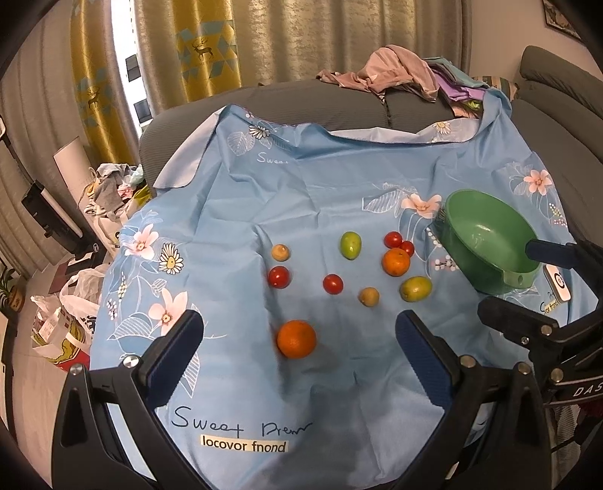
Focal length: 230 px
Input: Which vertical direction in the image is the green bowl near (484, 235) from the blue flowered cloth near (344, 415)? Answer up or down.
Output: up
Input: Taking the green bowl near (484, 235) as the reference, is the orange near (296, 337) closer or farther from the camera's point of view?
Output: closer
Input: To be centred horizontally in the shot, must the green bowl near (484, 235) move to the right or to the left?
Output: left
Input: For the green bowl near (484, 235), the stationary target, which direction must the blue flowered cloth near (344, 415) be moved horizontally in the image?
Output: right
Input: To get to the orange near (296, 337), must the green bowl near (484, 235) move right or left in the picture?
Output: left
